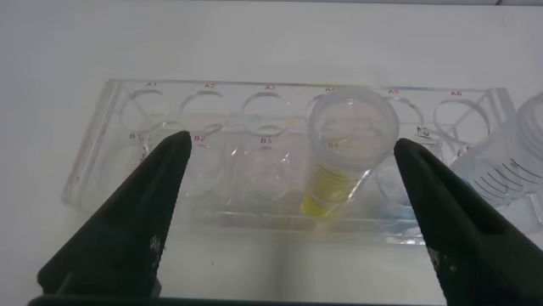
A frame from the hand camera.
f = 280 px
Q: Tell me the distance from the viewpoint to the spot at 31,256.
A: 7.8 in
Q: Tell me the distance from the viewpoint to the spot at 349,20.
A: 11.7 in
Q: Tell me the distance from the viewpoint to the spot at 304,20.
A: 11.9 in
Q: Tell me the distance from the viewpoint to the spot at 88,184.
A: 8.7 in
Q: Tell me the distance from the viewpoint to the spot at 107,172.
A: 8.9 in
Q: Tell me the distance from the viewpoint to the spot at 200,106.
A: 10.0 in
